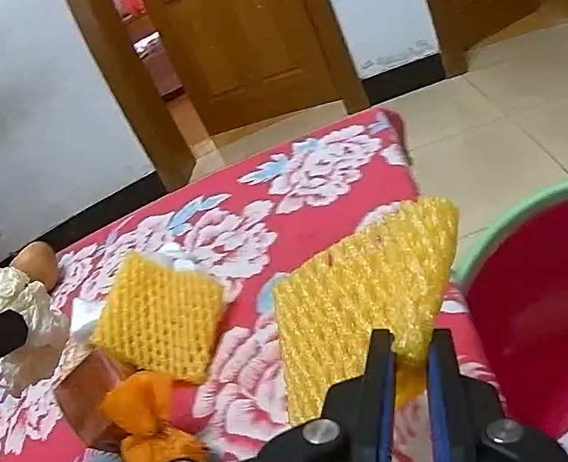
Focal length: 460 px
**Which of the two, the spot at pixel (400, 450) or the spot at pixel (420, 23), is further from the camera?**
spot at pixel (420, 23)

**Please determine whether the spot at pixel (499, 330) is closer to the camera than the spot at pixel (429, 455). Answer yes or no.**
no

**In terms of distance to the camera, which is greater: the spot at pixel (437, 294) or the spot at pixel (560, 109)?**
spot at pixel (560, 109)

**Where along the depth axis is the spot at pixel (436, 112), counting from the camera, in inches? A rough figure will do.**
64

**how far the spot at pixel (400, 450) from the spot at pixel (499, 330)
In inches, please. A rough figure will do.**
7

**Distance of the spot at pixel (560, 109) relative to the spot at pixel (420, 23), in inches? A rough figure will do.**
27

